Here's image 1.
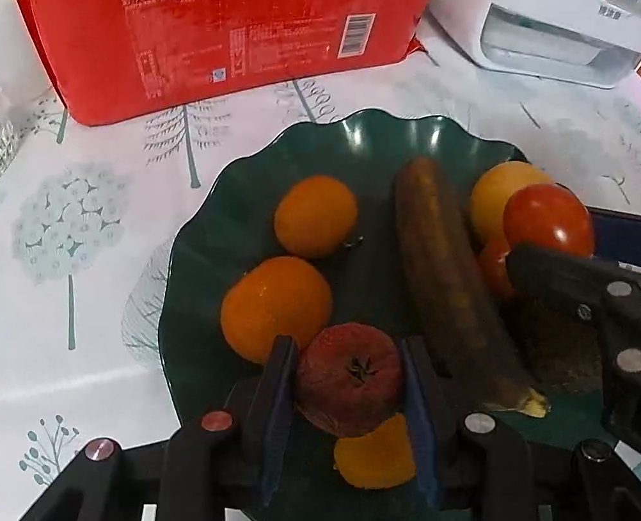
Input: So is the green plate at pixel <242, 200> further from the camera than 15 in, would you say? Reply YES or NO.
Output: NO
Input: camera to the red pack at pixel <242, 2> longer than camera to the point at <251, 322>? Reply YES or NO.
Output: YES
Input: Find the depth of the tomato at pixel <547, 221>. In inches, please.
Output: 4.5
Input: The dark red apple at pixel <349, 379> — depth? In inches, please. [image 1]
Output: 4.0
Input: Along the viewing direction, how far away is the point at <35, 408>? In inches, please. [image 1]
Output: 5.8
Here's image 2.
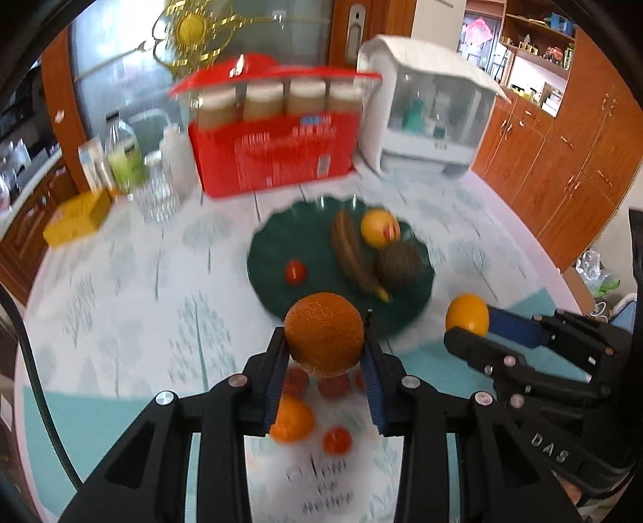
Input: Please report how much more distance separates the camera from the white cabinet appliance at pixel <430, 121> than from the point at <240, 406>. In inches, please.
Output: 12.1
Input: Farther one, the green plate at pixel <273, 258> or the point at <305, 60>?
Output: point at <305, 60>
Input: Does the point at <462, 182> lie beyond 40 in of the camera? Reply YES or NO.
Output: NO
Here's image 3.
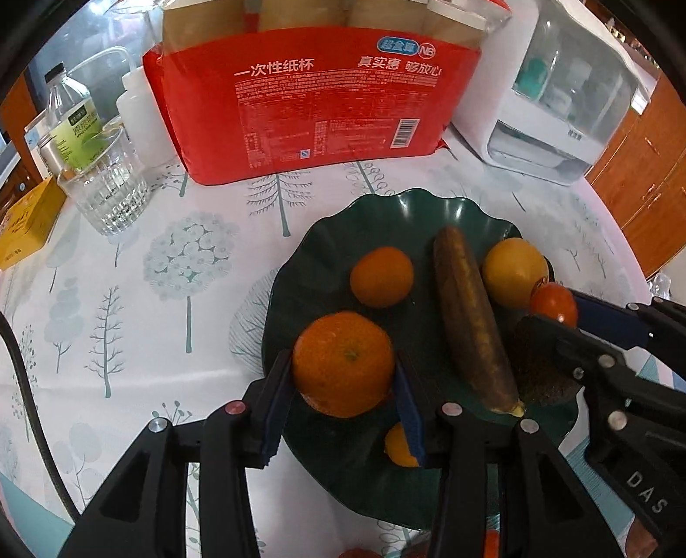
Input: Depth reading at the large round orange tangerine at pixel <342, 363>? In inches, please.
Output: 3.7
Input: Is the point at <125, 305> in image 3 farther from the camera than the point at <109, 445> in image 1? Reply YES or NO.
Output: YES
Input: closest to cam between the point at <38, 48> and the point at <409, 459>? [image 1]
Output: point at <409, 459>
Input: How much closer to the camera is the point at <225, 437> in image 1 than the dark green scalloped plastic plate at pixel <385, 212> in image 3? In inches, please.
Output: 4.9
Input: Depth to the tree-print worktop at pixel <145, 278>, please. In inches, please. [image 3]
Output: 6.9
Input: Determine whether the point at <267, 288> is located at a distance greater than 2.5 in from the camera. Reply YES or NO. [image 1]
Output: YES
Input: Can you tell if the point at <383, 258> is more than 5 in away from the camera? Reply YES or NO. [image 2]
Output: YES
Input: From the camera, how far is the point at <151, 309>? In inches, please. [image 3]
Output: 6.5
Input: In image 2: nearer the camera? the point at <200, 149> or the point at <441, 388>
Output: point at <441, 388>
